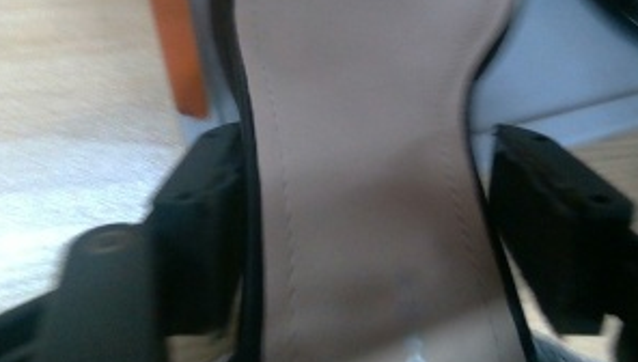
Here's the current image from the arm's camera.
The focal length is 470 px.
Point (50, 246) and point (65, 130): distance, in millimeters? about 28 millimeters
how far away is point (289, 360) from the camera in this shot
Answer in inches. about 2.9 inches
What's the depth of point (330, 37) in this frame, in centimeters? about 9.6 centimeters
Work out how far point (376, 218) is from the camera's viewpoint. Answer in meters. about 0.083 meters
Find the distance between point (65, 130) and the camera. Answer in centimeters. about 11.7 centimeters
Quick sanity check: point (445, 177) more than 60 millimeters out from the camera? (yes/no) yes
